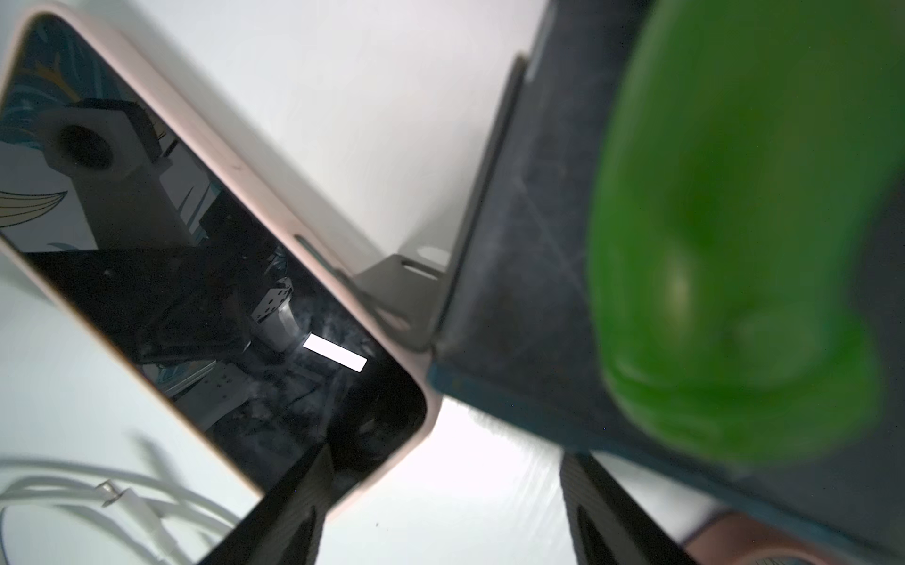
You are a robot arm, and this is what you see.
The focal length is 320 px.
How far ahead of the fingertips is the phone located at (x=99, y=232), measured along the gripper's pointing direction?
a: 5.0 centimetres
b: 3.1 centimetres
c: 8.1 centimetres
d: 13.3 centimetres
b
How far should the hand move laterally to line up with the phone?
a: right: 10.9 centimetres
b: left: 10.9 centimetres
b
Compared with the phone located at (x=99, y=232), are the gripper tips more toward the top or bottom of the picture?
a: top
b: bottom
b
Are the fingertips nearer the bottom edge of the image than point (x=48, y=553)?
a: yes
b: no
b
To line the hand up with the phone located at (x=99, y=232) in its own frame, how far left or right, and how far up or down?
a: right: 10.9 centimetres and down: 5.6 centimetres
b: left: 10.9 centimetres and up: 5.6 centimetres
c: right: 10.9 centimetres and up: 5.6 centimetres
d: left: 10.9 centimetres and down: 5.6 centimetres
b
